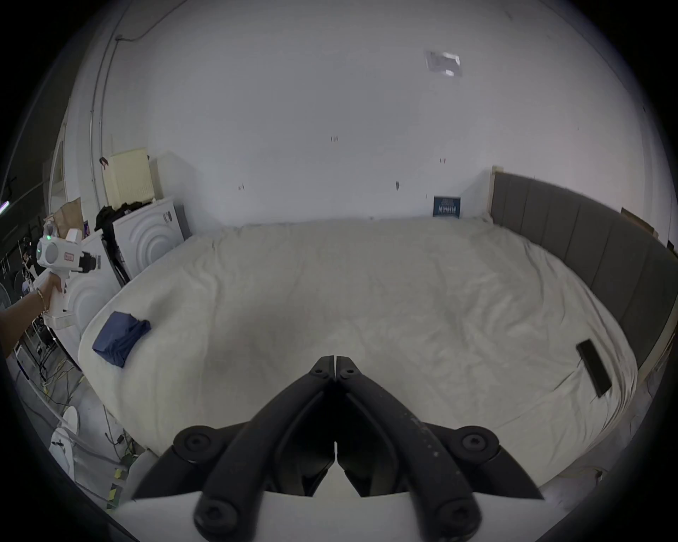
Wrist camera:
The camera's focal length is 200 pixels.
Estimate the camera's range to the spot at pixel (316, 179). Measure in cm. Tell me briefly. The camera sees the spot at pixel (316, 179) at a depth of 107.3 centimetres.
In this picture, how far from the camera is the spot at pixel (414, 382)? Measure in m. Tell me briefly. The spot at pixel (414, 382) sits 0.278 metres from the camera.
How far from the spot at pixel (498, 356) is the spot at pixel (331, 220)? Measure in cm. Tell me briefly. Straight-line distance, the spot at pixel (331, 220) to the spot at pixel (498, 356): 97.9 centimetres.
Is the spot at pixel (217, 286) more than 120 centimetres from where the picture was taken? No.
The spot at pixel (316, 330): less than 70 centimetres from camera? Yes.
